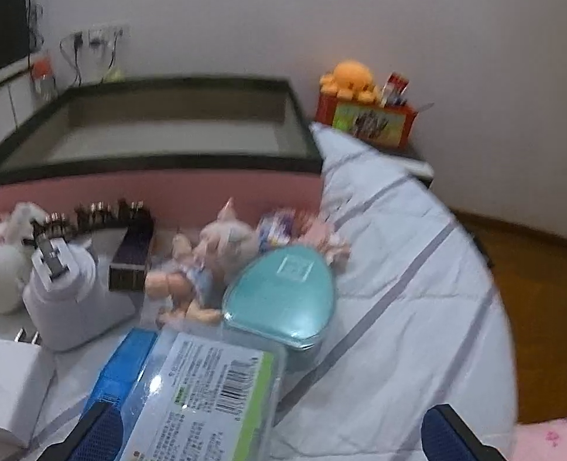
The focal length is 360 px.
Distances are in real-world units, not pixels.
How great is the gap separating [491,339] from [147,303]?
21.2 cm

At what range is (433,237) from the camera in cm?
27.8

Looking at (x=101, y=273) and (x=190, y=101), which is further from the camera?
(x=190, y=101)

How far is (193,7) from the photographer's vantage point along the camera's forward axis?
1.10 meters

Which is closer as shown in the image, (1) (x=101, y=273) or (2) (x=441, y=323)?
(1) (x=101, y=273)

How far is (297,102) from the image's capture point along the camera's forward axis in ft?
1.13

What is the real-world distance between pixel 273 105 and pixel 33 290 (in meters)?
0.35

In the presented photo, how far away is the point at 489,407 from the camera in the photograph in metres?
0.16

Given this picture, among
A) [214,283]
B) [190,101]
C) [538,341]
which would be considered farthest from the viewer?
[538,341]

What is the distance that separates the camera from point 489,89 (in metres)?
1.29

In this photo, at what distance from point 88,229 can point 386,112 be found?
1.16 metres

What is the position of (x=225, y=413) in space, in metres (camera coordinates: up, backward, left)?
(-0.067, -0.119, 0.021)

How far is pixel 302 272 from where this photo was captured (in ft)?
0.60

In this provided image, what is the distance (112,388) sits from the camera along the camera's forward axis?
134 mm

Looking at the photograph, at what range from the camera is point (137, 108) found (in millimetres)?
408

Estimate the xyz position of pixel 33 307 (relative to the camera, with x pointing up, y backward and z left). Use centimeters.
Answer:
(-3.2, -14.5, 12.3)

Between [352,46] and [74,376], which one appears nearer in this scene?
[74,376]

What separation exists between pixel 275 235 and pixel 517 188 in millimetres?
1829

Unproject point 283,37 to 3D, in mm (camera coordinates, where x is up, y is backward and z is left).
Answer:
(720, -1202, -6)

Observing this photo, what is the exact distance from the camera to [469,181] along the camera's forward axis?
1567 mm

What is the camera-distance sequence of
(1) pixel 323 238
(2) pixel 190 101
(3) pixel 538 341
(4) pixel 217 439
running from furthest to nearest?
(3) pixel 538 341 > (2) pixel 190 101 > (1) pixel 323 238 > (4) pixel 217 439

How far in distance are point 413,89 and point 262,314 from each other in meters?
1.42

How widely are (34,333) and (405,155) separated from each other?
1236mm
